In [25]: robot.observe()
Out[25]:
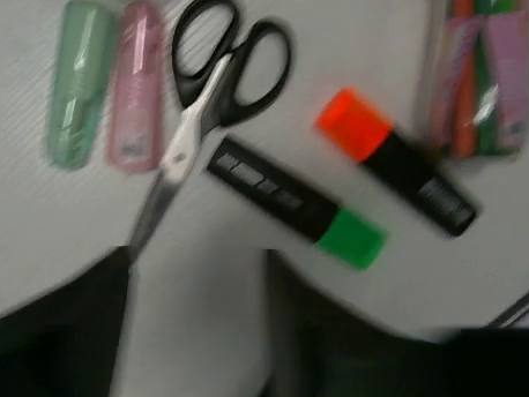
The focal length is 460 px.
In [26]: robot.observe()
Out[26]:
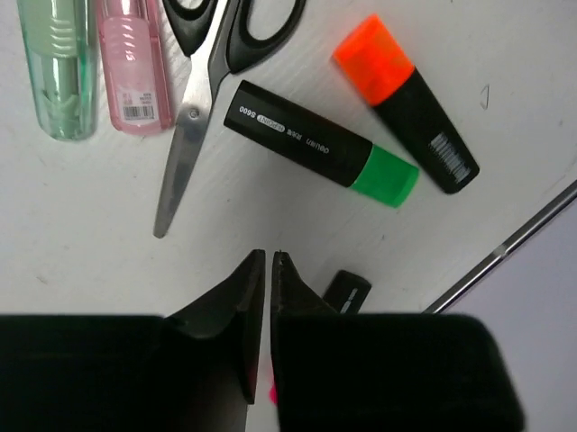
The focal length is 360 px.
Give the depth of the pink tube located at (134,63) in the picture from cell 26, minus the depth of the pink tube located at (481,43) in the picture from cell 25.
-54 millimetres
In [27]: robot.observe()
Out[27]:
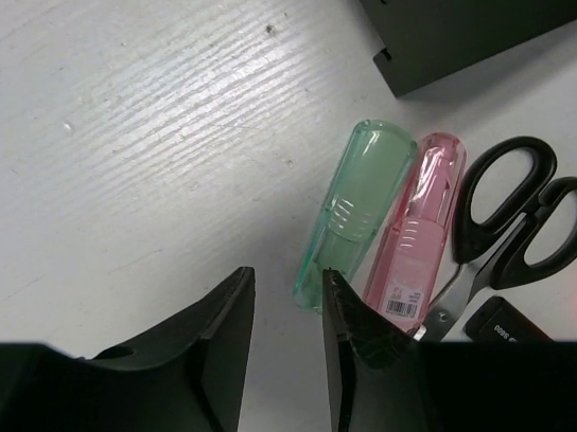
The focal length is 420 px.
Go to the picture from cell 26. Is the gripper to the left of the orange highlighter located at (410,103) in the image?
Yes
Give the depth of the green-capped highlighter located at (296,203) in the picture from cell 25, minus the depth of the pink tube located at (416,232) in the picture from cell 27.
66 millimetres
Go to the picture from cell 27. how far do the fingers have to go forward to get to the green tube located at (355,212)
About 33 millimetres
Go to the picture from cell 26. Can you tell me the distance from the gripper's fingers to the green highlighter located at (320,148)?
About 64 millimetres
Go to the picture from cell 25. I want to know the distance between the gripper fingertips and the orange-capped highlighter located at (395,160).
About 144 millimetres
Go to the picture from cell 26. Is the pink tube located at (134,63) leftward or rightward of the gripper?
Left
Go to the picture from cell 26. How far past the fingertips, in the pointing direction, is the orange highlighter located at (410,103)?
About 73 millimetres
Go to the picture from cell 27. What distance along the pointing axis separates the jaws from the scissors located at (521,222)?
About 39 millimetres
